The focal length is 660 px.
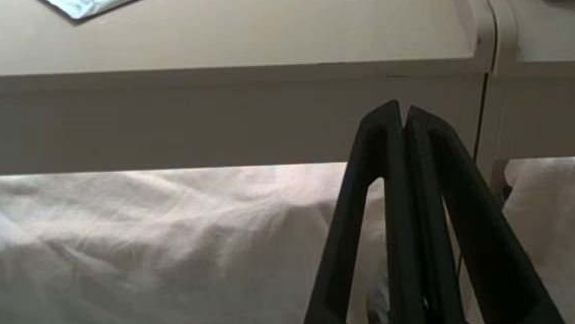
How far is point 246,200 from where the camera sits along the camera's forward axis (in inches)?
31.75

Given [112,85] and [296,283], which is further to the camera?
[296,283]

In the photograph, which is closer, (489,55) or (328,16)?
(489,55)

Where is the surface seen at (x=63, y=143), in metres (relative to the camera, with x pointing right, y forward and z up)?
(-0.179, 0.551, 0.015)

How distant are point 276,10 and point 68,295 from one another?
467 millimetres

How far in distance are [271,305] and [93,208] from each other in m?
0.250

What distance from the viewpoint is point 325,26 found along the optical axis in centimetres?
53.7

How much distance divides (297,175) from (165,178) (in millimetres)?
171

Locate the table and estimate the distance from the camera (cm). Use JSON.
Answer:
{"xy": [102, 116], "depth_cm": 53.2}

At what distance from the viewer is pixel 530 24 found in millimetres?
525

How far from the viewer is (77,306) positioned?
83.3 cm

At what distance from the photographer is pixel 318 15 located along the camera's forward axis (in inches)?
21.78

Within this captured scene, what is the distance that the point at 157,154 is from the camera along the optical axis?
555 mm

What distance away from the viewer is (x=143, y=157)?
557mm

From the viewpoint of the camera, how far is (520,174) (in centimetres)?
81.4

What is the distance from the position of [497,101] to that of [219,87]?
8.58 inches

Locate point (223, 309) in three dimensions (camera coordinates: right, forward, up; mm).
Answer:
(-77, 815, -178)

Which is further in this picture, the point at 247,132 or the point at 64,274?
the point at 64,274
